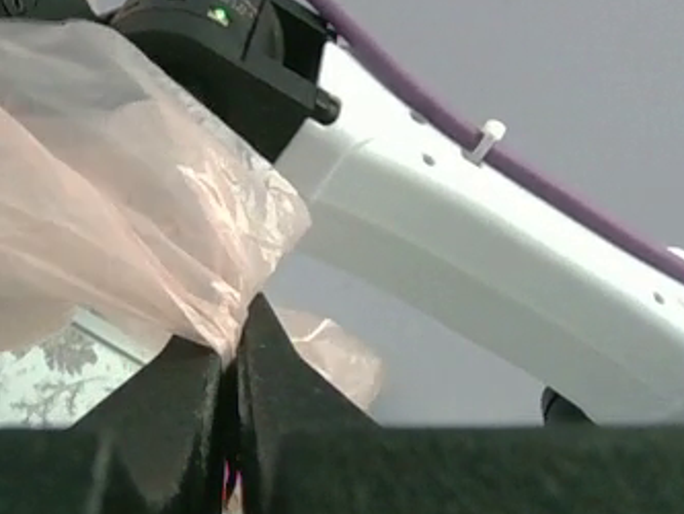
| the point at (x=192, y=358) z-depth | 11.0 cm |
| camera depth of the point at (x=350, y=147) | 26.6 cm |
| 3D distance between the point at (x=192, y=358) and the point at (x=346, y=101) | 17.5 cm |
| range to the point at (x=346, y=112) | 26.9 cm |
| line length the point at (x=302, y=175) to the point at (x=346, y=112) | 2.3 cm |
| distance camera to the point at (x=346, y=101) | 27.3 cm |
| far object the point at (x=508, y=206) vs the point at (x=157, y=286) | the point at (x=508, y=206) |
